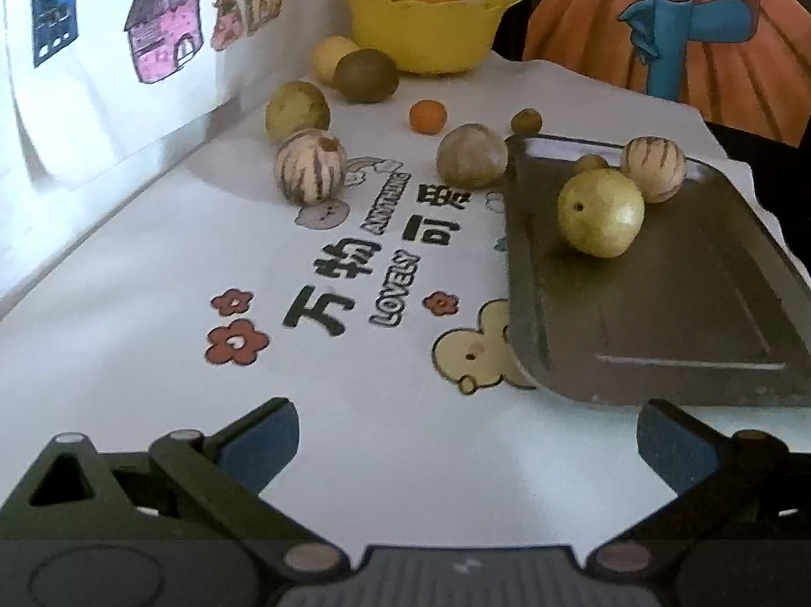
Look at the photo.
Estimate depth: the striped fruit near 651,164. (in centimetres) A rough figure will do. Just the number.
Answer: 37
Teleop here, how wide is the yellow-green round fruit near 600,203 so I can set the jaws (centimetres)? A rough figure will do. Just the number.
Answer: 5
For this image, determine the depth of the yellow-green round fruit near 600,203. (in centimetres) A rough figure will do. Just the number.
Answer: 29
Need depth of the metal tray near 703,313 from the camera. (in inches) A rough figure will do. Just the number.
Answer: 11
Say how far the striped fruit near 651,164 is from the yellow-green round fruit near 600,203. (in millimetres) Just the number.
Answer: 107
